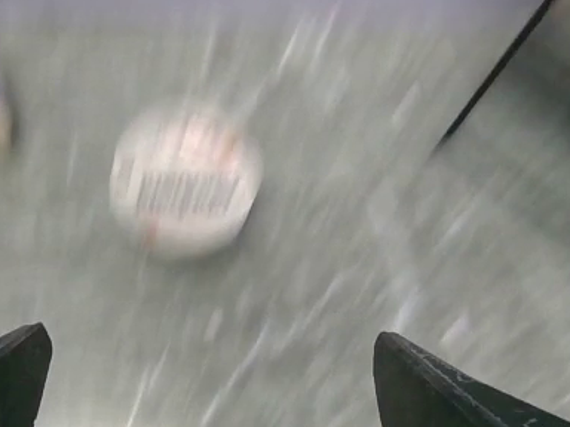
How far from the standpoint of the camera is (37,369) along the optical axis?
0.443 feet

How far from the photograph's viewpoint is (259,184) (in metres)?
0.451

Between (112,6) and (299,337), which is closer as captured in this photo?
(299,337)

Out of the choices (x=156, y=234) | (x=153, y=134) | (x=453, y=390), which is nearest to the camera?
(x=453, y=390)

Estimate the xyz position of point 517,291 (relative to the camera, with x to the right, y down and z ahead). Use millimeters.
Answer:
(177, 60, 456)

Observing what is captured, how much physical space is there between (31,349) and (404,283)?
342mm

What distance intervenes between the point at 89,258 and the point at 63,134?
0.105 meters

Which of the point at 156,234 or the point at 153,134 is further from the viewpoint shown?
the point at 153,134

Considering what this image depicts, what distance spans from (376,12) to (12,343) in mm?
497

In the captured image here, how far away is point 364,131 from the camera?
1.616 ft

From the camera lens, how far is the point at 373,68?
52.3 cm

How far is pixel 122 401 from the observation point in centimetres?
36.0

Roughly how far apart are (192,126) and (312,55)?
0.549 ft

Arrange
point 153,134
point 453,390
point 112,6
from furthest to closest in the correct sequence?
point 112,6, point 153,134, point 453,390

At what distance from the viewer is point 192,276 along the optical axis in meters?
0.408

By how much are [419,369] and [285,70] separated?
41.8cm

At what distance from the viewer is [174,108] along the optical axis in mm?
466

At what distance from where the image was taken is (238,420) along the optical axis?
0.370 m

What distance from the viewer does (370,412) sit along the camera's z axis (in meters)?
0.391

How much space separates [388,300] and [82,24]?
33.3 cm

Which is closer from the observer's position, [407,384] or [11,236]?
[407,384]

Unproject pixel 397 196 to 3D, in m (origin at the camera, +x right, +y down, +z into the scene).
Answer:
(0.087, -0.012, 0.471)

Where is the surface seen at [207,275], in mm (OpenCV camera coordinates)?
(-56, 44, 411)
